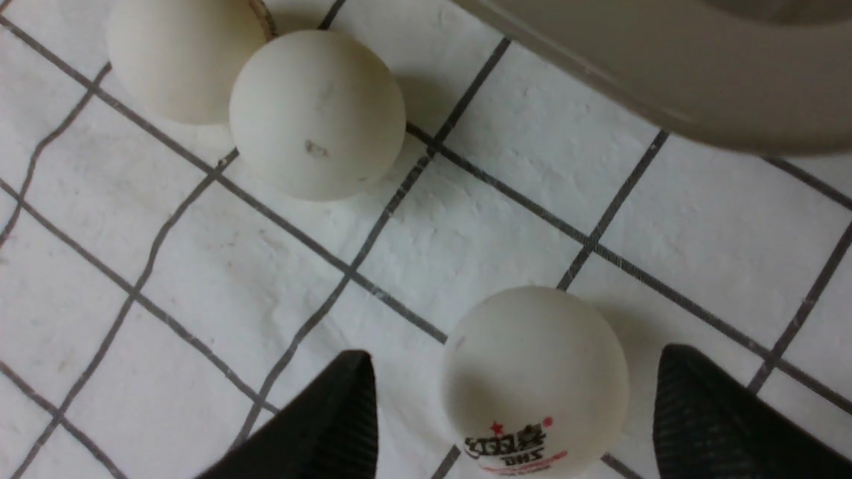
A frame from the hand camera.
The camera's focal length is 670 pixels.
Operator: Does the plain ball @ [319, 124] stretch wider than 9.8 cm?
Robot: nope
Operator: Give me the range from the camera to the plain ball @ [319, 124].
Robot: 147 mm
